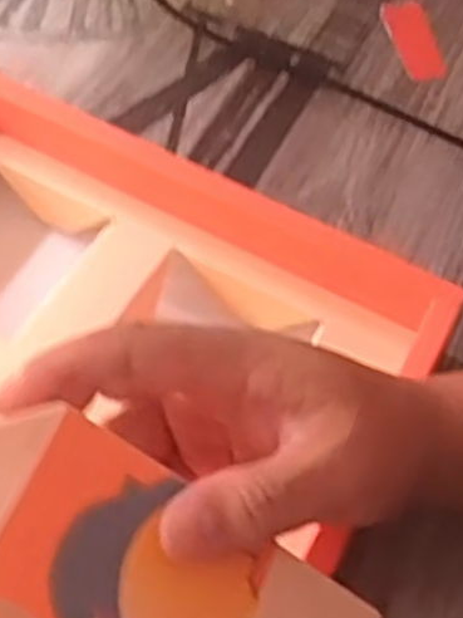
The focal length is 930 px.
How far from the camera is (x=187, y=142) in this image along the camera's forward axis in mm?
560

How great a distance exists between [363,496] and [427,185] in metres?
0.273

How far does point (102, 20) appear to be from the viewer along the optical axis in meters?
0.607

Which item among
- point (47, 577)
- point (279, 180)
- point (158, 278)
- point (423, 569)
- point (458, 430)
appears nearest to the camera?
point (47, 577)

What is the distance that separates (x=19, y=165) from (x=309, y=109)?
0.182 metres

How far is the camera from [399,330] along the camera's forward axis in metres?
0.453

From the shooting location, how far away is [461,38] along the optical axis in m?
0.592

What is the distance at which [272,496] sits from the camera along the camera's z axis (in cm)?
28.5

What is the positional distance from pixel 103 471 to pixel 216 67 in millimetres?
361

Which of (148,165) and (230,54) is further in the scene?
(230,54)

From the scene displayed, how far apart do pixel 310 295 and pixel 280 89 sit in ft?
0.571

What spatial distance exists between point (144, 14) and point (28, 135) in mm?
159

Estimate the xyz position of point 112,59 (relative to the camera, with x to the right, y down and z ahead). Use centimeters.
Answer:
(-7.6, -15.9, 58.0)

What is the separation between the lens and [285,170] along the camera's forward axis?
532mm

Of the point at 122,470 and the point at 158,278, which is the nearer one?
the point at 122,470

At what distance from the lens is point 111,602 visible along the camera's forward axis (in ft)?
0.898

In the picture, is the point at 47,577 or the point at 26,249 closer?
the point at 47,577

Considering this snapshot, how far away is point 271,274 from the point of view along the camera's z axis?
470mm

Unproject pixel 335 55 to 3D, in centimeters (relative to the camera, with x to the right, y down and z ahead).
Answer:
(6.8, -16.5, 58.7)

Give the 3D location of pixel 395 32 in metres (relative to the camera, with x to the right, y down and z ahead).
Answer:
(0.109, -0.184, 0.596)

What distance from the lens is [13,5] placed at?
0.609m

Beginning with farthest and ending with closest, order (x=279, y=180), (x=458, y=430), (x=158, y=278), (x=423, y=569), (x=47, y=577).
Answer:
(x=279, y=180)
(x=158, y=278)
(x=423, y=569)
(x=458, y=430)
(x=47, y=577)

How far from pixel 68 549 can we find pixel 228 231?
22.7 centimetres
